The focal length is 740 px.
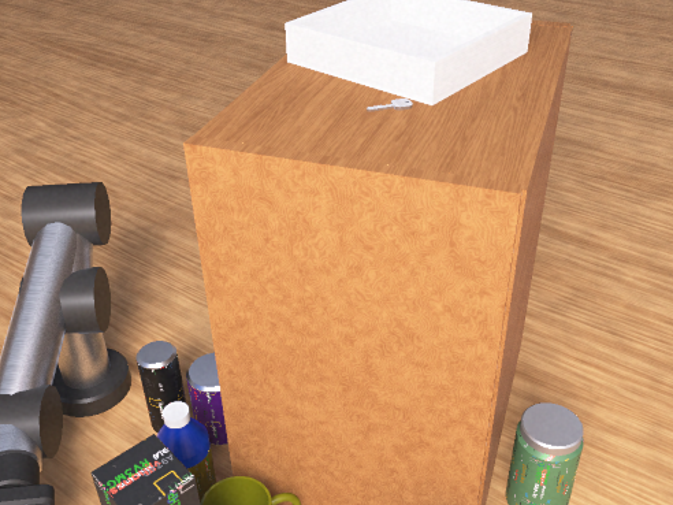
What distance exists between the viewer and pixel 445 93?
717 millimetres

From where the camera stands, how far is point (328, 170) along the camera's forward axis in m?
0.614

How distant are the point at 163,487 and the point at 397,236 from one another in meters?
0.334

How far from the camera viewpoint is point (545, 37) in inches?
33.81

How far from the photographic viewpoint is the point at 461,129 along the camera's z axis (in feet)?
2.174

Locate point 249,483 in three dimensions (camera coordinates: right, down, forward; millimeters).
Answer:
(-100, 267, 857)

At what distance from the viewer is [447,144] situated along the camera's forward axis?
0.639 metres

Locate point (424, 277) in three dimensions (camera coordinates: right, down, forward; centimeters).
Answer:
(7.6, 2.1, 64.1)

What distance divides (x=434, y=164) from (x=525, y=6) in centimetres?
226.2

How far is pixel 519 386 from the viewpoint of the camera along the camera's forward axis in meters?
1.099

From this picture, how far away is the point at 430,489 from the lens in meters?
0.793

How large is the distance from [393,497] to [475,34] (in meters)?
0.528

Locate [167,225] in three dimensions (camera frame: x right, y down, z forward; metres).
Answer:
(-0.338, -0.055, 1.485)

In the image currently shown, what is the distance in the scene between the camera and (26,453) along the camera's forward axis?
34.03 inches

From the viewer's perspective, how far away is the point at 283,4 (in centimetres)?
270.9
